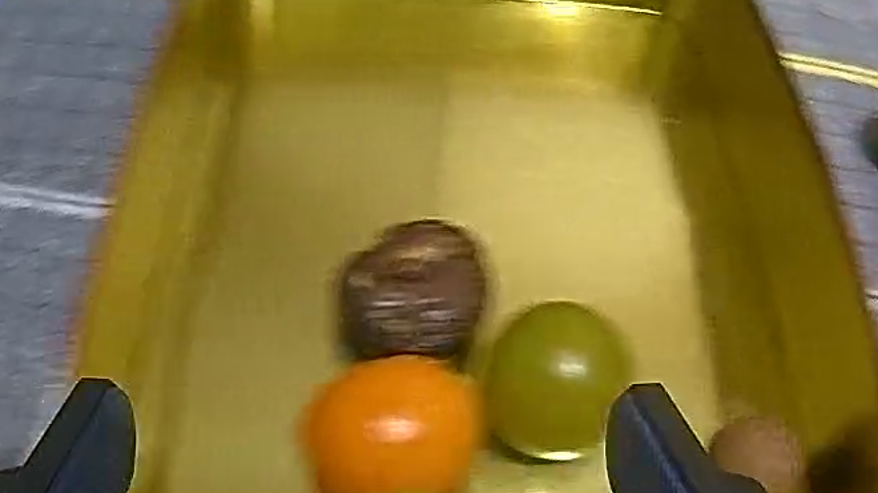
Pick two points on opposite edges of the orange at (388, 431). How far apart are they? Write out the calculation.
Real size ≈ 3.8 cm
Edges: (305, 445), (480, 417)
Apparent size = √((480 − 305)² + (445 − 417)²) = 177 px
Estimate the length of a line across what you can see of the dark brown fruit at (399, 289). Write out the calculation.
Real size ≈ 3.6 cm
Edges: (338, 289), (486, 289)
Apparent size = 486 − 338 = 148 px
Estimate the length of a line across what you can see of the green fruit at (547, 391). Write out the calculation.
Real size ≈ 3.6 cm
Edges: (518, 452), (587, 309)
Apparent size = √((587 − 518)² + (452 − 309)²) = 159 px
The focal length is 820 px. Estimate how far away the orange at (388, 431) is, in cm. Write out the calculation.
Depth = focal length × real size ÷ apparent size = 820 × 3.8 ÷ 177 = 17.6 cm
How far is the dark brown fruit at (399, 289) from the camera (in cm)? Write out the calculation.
Depth = focal length × real size ÷ apparent size = 820 × 3.6 ÷ 148 = 19.9 cm
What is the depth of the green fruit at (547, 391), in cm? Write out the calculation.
Depth = focal length × real size ÷ apparent size = 820 × 3.6 ÷ 159 = 18.6 cm
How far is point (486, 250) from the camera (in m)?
0.229
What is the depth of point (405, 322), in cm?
19.0
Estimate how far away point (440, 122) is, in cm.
26.0
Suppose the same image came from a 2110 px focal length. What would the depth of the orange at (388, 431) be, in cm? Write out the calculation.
Depth = focal length × real size ÷ apparent size = 2110 × 3.8 ÷ 177 = 45.3 cm
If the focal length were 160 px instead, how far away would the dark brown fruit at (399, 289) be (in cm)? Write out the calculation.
Depth = focal length × real size ÷ apparent size = 160 × 3.6 ÷ 148 = 3.9 cm
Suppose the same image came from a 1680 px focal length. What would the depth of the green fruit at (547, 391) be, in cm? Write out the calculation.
Depth = focal length × real size ÷ apparent size = 1680 × 3.6 ÷ 159 = 38.0 cm
